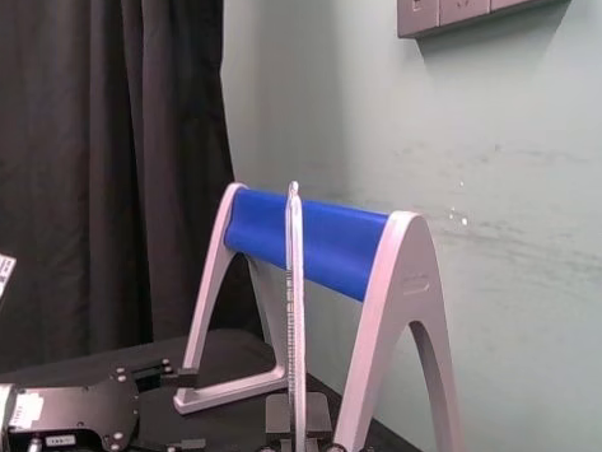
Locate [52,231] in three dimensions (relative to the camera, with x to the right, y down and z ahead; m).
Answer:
(-0.570, 0.012, 1.110)

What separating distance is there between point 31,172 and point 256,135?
55.2cm

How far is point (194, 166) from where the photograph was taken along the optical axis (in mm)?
1035

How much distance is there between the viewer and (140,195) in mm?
1030

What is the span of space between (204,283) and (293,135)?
25.15 inches

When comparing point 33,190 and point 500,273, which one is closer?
point 500,273

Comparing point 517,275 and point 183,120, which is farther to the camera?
point 183,120

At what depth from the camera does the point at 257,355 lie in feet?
2.484

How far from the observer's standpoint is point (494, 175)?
0.733m

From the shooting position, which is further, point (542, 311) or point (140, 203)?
point (140, 203)

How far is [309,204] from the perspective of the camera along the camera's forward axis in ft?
1.529

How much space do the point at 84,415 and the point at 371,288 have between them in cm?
24.1

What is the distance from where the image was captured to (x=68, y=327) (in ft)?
3.643

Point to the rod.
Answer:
(295, 298)

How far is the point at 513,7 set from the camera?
648mm

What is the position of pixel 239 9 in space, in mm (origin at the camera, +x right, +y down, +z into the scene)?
(-161, -566, 1299)

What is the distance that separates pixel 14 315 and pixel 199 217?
1.745ft

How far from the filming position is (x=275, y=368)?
0.681 meters
